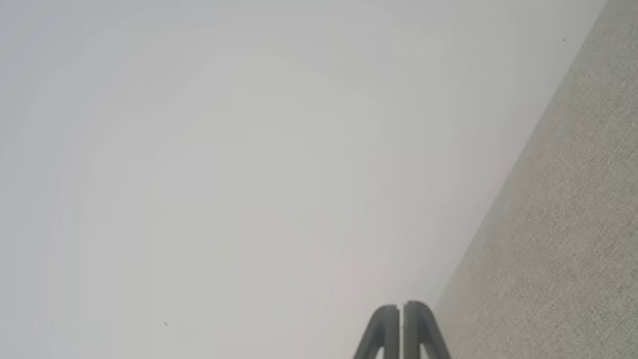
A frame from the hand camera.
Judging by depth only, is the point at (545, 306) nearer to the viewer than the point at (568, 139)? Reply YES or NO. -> YES
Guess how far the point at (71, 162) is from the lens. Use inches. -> Approx. 22.2 inches
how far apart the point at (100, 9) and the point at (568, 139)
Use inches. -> Approx. 18.1 inches
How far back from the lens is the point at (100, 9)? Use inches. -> Approx. 20.0 inches
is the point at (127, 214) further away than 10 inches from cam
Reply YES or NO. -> YES
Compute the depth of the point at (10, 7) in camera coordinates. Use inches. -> Approx. 20.0 inches
